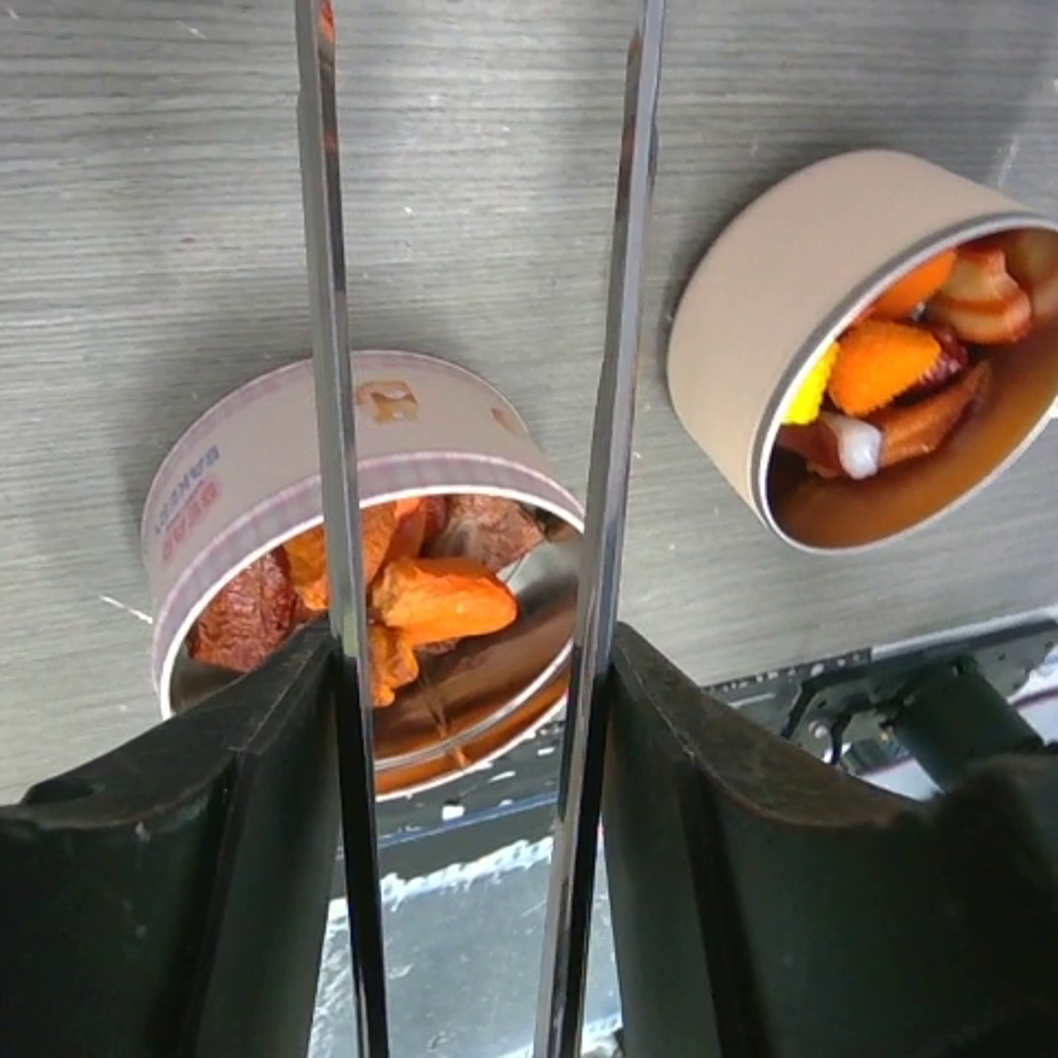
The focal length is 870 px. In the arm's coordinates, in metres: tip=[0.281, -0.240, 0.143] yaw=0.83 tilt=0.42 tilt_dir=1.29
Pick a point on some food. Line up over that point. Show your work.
Food: at (433, 600)
Spot straight below the gripper: (302, 316)
Offset right in the picture ~ 0.020 m
Offset up in the picture ~ -0.075 m
Picture right, in the arm's axes = (cos(yaw), sin(yaw)) = (cos(0.83), sin(0.83)) = (0.675, 0.738)
Picture up, in the arm's axes = (-sin(yaw), cos(yaw)) = (-0.738, 0.675)
Move = offset right * picture right + offset up * picture up = 0.020 * (0.675, 0.738) + (-0.075) * (-0.738, 0.675) = (0.069, -0.036) m
Target = tip + move = (0.281, -0.240) + (0.069, -0.036) = (0.350, -0.276) m
Length of the move = sqrt(0.069**2 + (-0.036)**2) = 0.078 m
Lined up to begin with (within 0.02 m)? 0.078 >= 0.02, so no
